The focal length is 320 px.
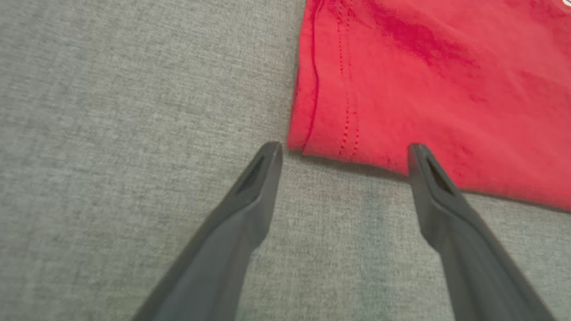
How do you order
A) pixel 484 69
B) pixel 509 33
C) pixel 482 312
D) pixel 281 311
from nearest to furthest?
pixel 482 312 → pixel 281 311 → pixel 484 69 → pixel 509 33

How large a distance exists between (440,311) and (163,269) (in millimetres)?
102

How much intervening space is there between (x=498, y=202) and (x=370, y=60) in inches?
3.77

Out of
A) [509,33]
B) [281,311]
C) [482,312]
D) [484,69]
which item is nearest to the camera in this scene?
[482,312]

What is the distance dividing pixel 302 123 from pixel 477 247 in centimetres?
7.5

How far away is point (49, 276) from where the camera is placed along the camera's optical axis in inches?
3.77

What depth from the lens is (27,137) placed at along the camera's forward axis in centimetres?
10.6

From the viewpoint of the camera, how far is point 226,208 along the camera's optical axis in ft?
0.264

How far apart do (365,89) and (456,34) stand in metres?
0.076

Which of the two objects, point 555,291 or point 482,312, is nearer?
point 482,312

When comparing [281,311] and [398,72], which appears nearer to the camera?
[281,311]

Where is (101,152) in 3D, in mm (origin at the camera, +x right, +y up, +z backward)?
(-58, 3, -109)

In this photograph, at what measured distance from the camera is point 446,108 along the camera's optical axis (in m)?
0.149

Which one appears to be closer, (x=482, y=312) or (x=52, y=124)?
(x=482, y=312)

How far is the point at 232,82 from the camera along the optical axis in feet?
0.423

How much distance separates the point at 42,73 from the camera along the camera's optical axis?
0.371ft

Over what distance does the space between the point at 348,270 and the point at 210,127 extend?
73 mm

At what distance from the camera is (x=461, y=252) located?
6.6cm

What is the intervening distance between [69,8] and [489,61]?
207 mm

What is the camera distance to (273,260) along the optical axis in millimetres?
110

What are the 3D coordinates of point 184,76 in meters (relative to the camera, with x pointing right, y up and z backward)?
(-0.038, 0.033, -0.125)

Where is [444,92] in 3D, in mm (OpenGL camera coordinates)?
(85, 37, -154)

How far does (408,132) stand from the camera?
132 millimetres
